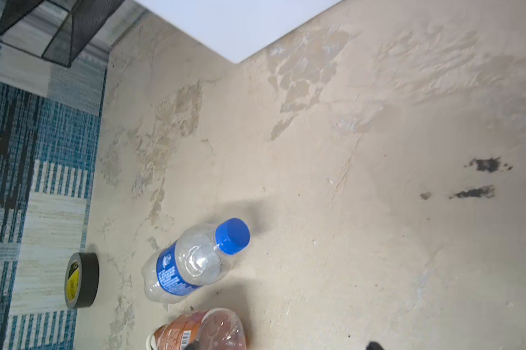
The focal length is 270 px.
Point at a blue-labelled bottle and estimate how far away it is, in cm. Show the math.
Location: (196, 260)
Edges: (182, 234), (209, 284)
Apparent size = sqrt((209 - 182)^2 + (284 - 234)^2) = 57 px
Actual size: about 5.4 cm
Depth = focal length * actual size / apparent size = 270 * 5.4 / 57 = 25.6 cm
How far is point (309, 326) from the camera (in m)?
0.24
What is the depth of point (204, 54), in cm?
40.0
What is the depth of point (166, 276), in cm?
28.9
